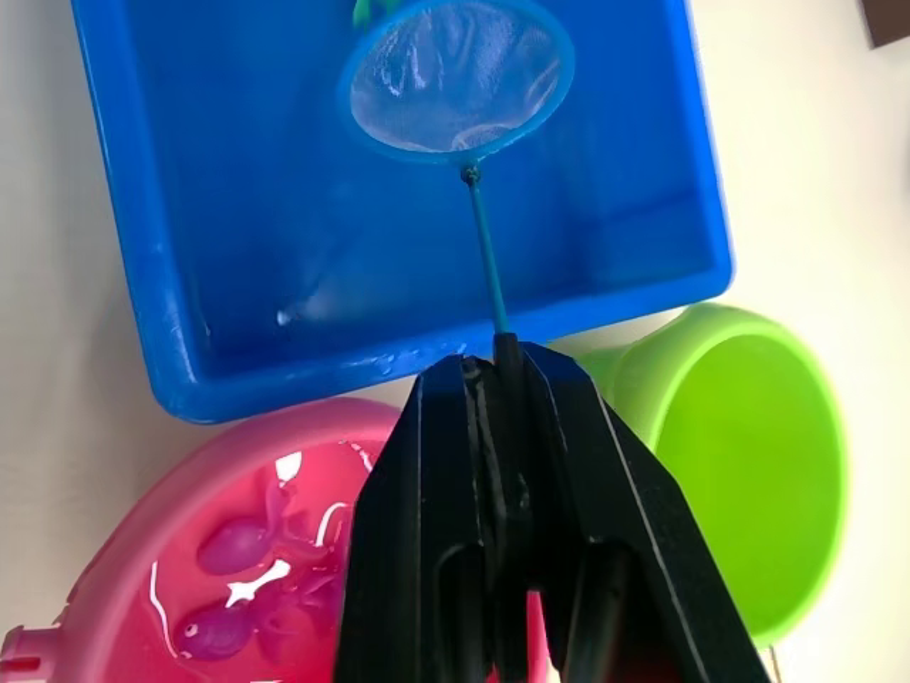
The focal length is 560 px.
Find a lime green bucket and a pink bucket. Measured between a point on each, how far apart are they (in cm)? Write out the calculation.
Lime green bucket: at (741, 440), depth ≈ 22.9 cm
Pink bucket: at (185, 515), depth ≈ 14.7 cm
Gap in the image plane ≈ 19.1 cm
Depth gap = 22.9 − 14.7 = 8.2 cm
Distance = √(gap in the image plane² + depth gap²) = √(19.1² + 8.2²) = 20.8 cm
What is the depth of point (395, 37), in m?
0.166
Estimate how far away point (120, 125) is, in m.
0.133
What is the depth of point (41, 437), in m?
0.155
